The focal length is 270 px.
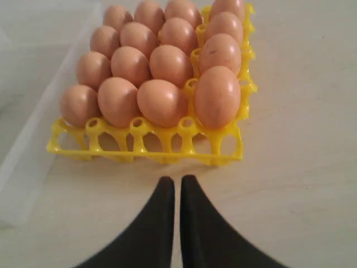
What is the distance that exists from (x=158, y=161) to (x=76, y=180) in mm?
89

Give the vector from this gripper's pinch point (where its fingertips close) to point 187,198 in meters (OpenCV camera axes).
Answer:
(0.004, -0.005, -0.025)

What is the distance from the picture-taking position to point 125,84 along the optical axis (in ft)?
0.89

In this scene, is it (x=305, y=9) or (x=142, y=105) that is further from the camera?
(x=305, y=9)

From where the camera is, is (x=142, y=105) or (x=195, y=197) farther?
(x=142, y=105)

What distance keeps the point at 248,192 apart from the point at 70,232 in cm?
16.6

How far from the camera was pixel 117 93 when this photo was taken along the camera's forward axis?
10.35 inches

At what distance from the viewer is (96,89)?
0.30 meters

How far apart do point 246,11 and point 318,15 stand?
0.12 metres

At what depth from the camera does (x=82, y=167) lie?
0.30 m

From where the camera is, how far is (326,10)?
38.4cm

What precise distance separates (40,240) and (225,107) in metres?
0.21

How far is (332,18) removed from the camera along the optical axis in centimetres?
37.1

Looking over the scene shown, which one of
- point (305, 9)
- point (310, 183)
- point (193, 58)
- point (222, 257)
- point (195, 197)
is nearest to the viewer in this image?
point (222, 257)

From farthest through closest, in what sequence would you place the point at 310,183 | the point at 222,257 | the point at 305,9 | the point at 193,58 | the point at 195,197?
the point at 305,9, the point at 193,58, the point at 310,183, the point at 195,197, the point at 222,257

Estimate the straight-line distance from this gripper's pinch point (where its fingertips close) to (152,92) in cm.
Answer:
14.5

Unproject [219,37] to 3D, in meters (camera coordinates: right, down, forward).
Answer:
(0.041, -0.084, 0.272)

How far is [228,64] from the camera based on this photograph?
0.26 metres

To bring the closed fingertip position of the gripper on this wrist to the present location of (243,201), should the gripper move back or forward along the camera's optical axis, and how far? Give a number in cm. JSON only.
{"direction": "forward", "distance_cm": 12.2}

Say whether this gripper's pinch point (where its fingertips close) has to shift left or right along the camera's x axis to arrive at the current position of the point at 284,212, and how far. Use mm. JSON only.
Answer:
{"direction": "right", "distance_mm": 89}

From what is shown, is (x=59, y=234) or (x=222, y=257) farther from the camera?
(x=59, y=234)

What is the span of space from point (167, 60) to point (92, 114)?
0.09 meters

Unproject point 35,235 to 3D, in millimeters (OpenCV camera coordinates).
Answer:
(-132, 105, 259)

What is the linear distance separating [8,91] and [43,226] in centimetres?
23.6

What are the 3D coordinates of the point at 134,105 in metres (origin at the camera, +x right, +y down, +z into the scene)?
(-0.042, -0.017, 0.268)

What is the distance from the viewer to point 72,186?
0.28 meters

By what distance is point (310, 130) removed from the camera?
27.3cm
